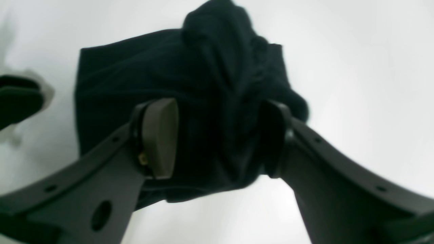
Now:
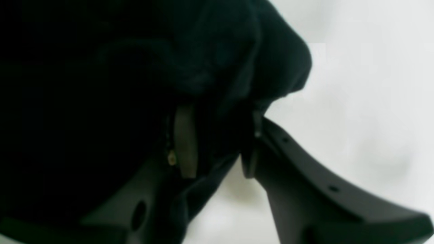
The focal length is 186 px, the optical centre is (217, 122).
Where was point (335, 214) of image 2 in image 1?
on the gripper
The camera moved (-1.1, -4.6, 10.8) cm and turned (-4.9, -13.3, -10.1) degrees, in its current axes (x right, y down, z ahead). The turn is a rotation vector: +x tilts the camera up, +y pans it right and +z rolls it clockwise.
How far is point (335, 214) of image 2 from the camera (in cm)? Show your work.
Match in image 1: it moves with the camera, so can't triangulate
Depth ≈ 4.9 cm
